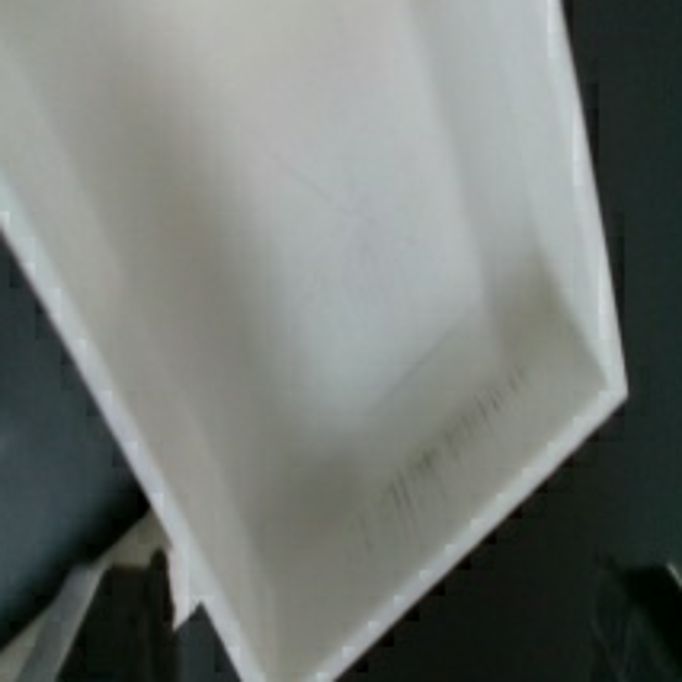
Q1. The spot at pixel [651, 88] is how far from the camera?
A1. Approximately 24.0 cm

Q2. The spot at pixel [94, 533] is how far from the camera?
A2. Approximately 21.7 cm

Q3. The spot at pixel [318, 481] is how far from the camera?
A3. Approximately 22.0 cm

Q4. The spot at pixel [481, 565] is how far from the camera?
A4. Approximately 28.5 cm

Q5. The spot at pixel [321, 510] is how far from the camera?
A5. Approximately 22.3 cm

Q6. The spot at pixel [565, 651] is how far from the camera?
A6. Approximately 31.6 cm

